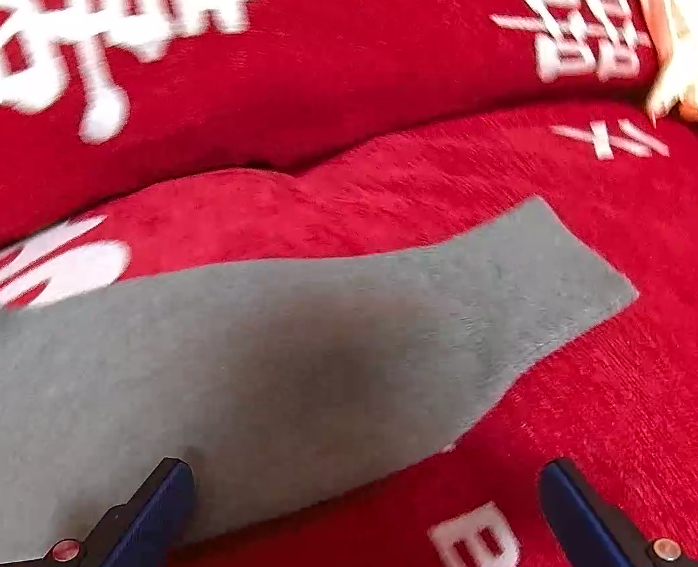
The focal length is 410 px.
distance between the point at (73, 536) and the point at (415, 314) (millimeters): 154
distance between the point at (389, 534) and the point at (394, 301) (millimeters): 94
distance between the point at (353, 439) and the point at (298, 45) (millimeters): 227
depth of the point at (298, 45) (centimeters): 22.6
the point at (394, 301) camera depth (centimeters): 17.0
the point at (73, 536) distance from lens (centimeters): 9.2
